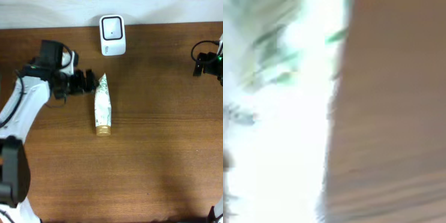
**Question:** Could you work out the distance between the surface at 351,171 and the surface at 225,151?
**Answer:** 76 mm

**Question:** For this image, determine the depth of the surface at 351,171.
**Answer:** 266 mm

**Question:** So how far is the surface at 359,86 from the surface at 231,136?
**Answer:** 81 mm

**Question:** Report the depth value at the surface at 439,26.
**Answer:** 289 mm

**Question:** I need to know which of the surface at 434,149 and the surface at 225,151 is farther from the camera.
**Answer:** the surface at 434,149

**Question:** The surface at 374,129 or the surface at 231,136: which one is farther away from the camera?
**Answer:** the surface at 374,129

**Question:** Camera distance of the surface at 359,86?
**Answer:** 261 mm

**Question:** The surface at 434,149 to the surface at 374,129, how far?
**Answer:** 49 mm

